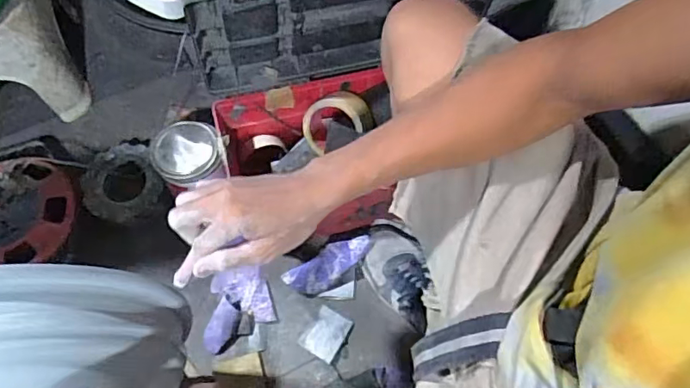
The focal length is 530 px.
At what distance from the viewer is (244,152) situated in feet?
2.70

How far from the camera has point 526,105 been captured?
0.43 meters

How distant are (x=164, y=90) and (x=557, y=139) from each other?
0.70m

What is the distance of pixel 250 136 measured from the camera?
32.21 inches

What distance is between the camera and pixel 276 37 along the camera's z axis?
703 millimetres

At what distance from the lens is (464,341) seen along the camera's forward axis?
45.6 centimetres

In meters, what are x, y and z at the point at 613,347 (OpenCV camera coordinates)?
(0.147, 0.084, 0.305)

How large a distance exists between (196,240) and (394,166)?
7.53 inches

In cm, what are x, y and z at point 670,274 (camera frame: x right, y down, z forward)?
(15.7, 3.9, 27.0)

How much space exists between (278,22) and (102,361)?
1.507ft

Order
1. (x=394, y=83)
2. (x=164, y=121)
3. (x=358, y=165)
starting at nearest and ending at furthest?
(x=358, y=165), (x=394, y=83), (x=164, y=121)

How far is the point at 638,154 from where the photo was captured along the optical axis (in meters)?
0.61

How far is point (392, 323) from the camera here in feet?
2.62

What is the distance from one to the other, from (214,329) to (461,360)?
0.41 metres

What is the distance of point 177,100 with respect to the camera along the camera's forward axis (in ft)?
3.05

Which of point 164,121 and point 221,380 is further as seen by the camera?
point 164,121

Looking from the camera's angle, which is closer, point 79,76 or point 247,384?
point 247,384

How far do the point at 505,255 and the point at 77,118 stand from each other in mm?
760

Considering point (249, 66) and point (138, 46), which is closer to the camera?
point (249, 66)

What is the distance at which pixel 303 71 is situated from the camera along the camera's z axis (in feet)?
2.57

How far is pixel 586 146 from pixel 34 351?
0.50 metres

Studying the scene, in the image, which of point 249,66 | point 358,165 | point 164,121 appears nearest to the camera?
point 358,165

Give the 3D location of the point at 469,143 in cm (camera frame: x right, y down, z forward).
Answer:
(10.4, -4.4, 45.6)
